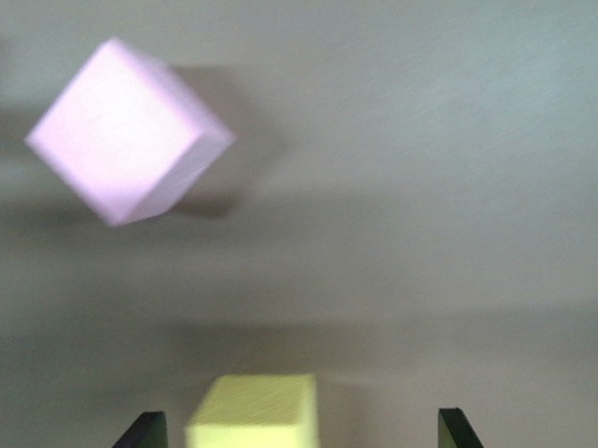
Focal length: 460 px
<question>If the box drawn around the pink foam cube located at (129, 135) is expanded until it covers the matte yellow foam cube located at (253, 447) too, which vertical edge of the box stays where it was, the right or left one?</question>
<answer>left</answer>
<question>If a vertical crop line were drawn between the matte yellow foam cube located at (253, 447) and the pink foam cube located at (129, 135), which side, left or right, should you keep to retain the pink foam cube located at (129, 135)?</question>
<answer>left</answer>
